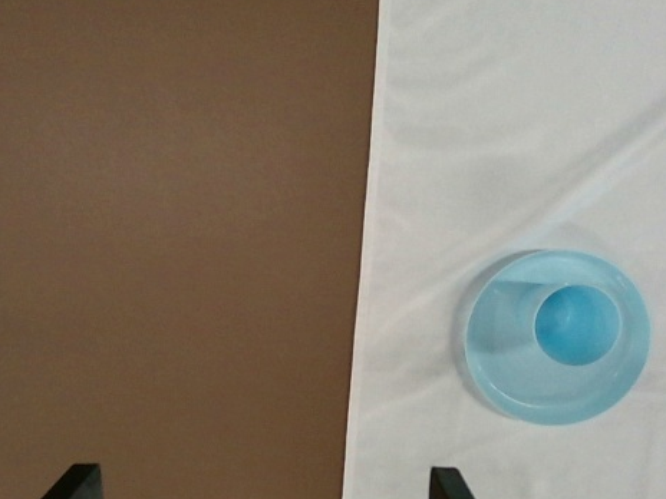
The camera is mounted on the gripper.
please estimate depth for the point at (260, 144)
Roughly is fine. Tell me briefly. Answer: Depth: 59 centimetres.
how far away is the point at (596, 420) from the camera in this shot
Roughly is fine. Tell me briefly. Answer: I'd say 60 centimetres.
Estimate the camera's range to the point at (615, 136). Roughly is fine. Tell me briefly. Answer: 58 centimetres.
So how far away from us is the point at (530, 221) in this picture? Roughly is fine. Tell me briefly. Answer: It's roughly 59 centimetres from the lens.
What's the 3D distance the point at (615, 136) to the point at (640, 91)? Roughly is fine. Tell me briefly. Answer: Looks like 5 centimetres.
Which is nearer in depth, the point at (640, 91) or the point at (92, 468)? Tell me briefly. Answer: The point at (92, 468) is nearer.
